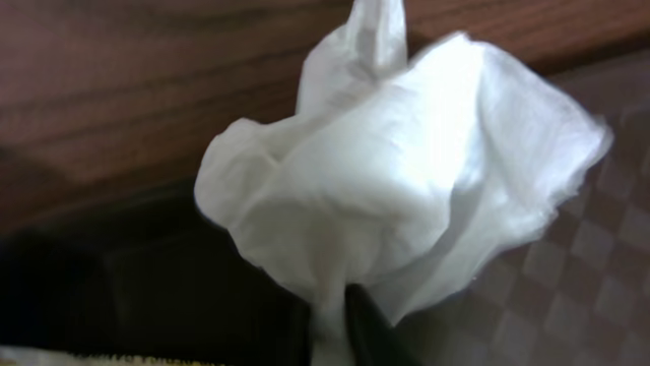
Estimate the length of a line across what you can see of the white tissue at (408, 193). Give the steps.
True size ≈ 8.3 cm
Opposite edges: (300, 82), (480, 267)
Apparent size = √((480 − 300)² + (267 − 82)²) = 258 px
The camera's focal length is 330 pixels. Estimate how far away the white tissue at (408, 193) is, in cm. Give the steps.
Depth = focal length × true size ÷ apparent size = 330 × 8.3 ÷ 258 = 10.6 cm
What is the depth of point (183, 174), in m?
0.108
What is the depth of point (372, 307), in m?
0.076
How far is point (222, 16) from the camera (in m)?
0.119
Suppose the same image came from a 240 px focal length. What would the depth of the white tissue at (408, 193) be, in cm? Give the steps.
Depth = focal length × true size ÷ apparent size = 240 × 8.3 ÷ 258 = 7.7 cm
